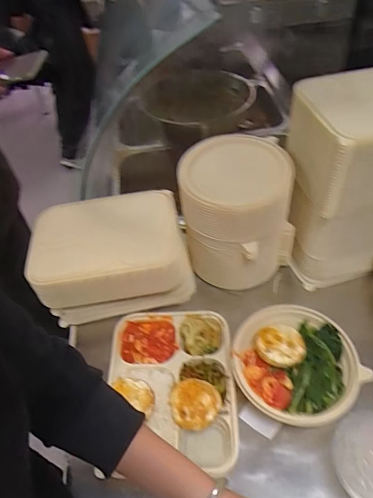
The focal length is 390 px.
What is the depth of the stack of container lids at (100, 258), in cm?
70.4
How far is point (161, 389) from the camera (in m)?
0.564
